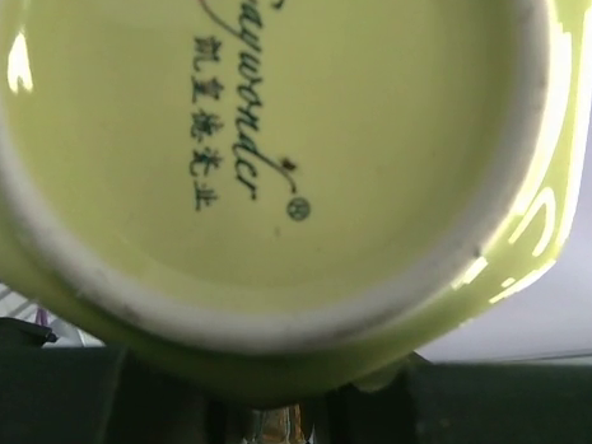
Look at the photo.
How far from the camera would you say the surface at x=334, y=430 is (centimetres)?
8.0 centimetres
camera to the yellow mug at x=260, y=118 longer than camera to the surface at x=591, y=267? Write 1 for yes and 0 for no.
0
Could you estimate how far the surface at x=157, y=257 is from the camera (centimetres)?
6.4 centimetres
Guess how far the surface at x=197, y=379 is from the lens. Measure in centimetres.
6.8 centimetres
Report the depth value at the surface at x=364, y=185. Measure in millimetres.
63 millimetres
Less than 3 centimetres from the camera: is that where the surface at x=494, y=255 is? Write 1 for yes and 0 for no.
0
